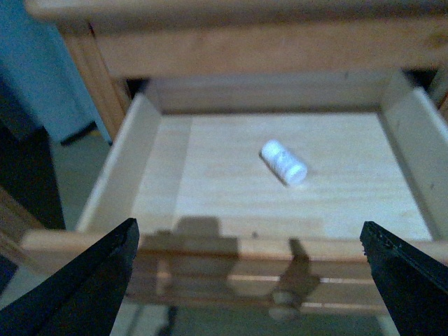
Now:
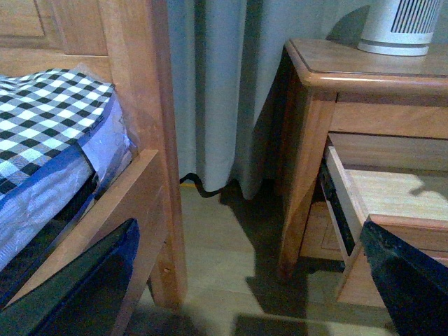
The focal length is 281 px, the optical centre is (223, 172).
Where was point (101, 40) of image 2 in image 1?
out of view
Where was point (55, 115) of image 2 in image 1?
out of view
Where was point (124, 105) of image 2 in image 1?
out of view
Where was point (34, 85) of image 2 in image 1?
out of view
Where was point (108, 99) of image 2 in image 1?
out of view
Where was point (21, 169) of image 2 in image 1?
out of view
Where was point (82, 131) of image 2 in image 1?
out of view
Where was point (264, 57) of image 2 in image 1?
out of view
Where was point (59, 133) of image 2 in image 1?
out of view
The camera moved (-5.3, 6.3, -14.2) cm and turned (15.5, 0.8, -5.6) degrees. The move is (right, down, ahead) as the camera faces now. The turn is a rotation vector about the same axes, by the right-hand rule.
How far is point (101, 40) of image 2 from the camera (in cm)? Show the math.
Same point in image 1: out of view, so can't triangulate
Depth by eye ≈ 31.5 cm
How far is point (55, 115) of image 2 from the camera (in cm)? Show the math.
Same point in image 1: out of view, so can't triangulate
Depth by eye ≈ 26.4 cm
